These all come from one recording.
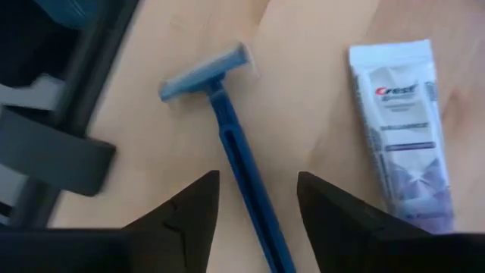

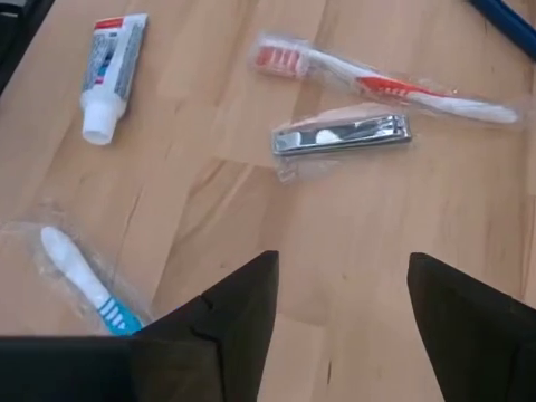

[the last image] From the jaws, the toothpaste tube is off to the left as seen in the photo.
